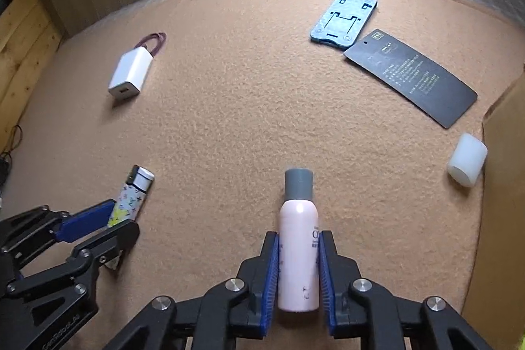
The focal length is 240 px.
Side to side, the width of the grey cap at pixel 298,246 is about 2 cm.
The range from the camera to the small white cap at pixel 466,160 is 12 cm.
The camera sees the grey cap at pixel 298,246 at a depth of 11 cm.
